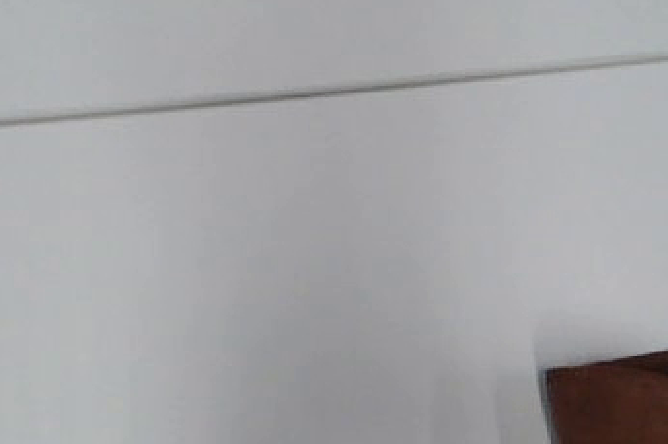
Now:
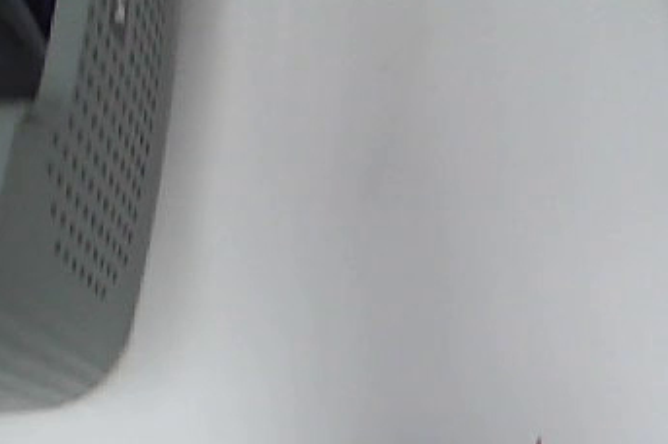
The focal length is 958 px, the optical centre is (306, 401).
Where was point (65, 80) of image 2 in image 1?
out of view
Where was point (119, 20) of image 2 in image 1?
out of view
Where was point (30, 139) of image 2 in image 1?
out of view
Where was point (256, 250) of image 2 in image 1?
out of view
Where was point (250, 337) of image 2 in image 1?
out of view
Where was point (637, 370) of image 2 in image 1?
out of view
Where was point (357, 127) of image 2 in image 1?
out of view
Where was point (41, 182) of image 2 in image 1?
out of view
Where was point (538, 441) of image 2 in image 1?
out of view
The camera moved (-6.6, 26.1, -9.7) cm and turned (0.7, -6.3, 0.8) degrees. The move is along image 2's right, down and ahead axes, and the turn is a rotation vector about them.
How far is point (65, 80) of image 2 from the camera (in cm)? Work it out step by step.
In image 1: out of view, so can't triangulate
Estimated depth ≈ 29.1 cm
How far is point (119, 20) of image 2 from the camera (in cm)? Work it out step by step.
In image 1: out of view, so can't triangulate
Estimated depth ≈ 33.6 cm
